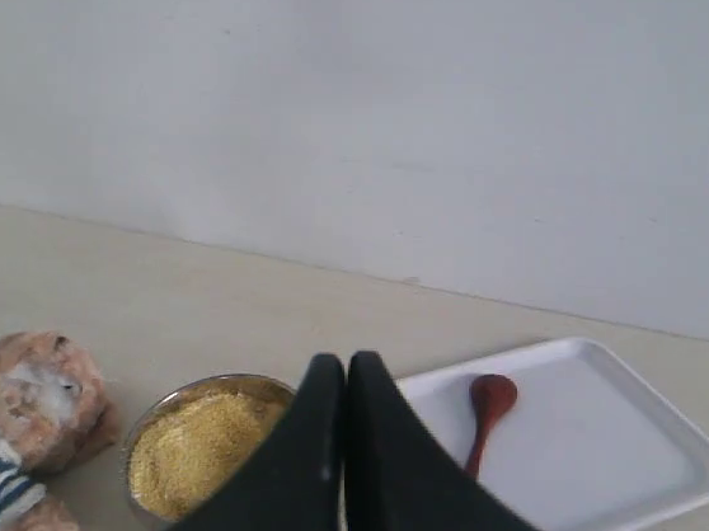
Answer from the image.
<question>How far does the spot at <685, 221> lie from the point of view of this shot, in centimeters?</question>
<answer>Looks like 58.5 cm.</answer>
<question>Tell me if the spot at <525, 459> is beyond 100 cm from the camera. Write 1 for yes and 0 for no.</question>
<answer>0</answer>
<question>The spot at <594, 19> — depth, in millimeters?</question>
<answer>522 mm, roughly.</answer>
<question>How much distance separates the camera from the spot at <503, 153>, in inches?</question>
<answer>About 24.2 in from the camera.</answer>
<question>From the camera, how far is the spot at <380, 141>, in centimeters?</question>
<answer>About 66.0 cm.</answer>
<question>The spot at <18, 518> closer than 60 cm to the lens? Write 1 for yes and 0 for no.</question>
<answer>1</answer>
